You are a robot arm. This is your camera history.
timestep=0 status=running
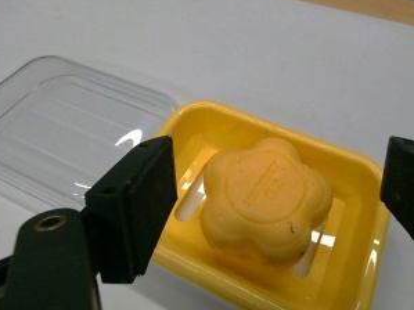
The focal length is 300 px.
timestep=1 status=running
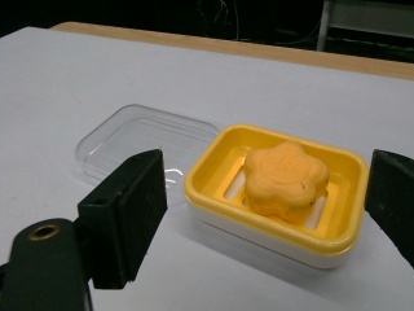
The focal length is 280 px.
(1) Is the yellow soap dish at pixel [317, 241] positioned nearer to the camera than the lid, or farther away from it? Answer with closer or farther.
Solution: Closer.
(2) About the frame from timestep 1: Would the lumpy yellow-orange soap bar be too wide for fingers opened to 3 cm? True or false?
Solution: True.
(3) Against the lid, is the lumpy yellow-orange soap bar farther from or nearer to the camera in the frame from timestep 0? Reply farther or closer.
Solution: Closer.
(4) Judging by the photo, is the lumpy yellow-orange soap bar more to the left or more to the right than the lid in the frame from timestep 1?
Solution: Right.
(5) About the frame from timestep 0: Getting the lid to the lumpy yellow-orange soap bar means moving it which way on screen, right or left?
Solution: Right.
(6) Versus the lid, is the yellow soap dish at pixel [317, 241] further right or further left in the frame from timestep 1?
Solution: Right.
